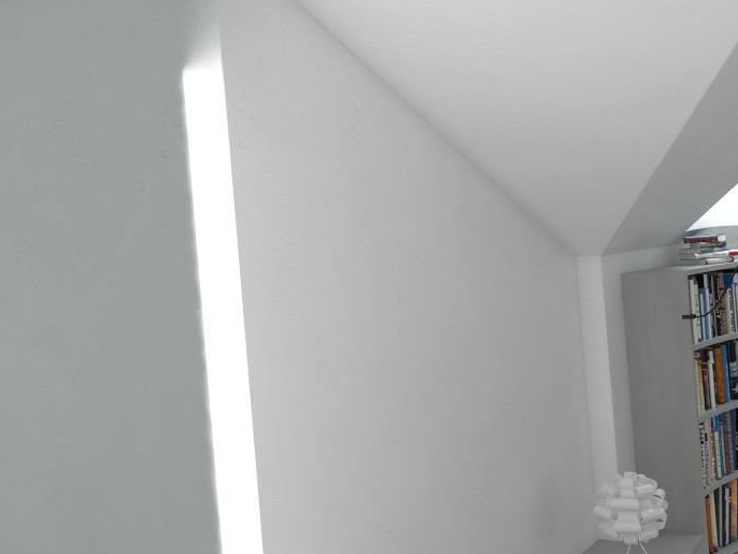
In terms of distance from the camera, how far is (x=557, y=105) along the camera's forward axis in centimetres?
348

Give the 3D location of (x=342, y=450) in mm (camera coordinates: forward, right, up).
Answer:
(3173, -87, -573)

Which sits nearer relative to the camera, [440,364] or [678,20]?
[678,20]

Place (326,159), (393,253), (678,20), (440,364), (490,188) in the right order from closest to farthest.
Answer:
1. (678,20)
2. (326,159)
3. (393,253)
4. (440,364)
5. (490,188)

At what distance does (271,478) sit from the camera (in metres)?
2.87

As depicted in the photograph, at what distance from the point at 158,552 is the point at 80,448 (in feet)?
1.52

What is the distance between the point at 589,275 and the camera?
493 cm

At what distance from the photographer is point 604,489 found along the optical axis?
4210mm

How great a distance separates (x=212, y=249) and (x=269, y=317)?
0.27m

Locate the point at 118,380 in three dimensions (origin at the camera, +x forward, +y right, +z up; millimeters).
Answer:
(3110, -814, -336)

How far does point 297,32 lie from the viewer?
10.1 feet

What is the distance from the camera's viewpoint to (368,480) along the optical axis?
3288 mm

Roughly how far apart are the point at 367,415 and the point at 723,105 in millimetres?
1755

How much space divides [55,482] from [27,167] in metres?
1.10

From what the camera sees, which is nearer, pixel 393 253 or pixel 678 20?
pixel 678 20

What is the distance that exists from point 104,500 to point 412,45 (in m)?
1.85

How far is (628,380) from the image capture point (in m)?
5.14

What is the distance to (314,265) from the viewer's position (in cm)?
309

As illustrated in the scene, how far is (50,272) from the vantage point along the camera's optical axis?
10.7ft

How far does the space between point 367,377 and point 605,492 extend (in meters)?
1.50

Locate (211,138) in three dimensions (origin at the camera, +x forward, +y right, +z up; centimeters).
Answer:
(281, -47, 41)

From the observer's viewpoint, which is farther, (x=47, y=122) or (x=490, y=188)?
(x=490, y=188)

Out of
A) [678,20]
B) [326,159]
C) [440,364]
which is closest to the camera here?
[678,20]
